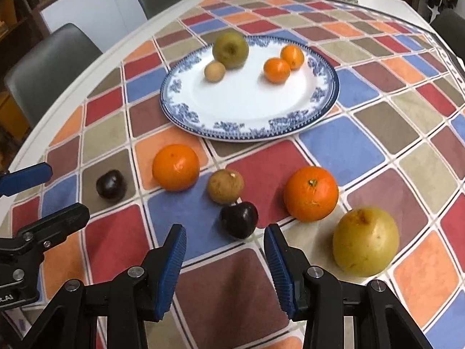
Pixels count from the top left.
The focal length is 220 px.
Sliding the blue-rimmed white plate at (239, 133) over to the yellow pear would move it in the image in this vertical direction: down.
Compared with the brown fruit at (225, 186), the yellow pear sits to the right in the photo.
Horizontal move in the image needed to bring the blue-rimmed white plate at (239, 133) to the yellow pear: right.
